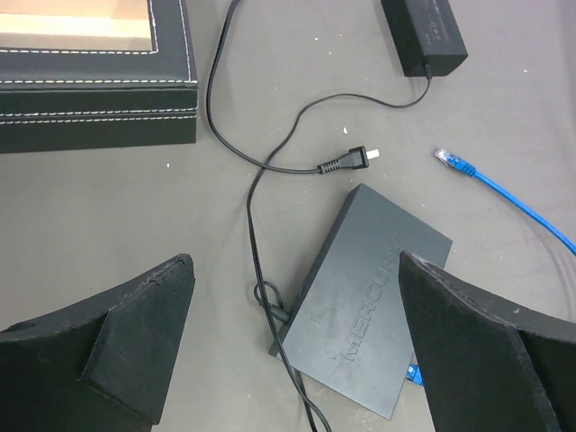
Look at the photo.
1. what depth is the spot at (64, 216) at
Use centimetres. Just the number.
26
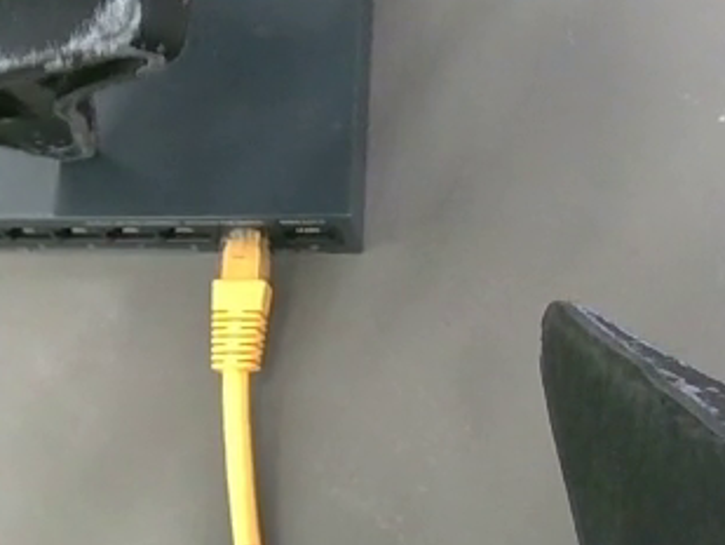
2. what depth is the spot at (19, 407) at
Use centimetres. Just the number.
23
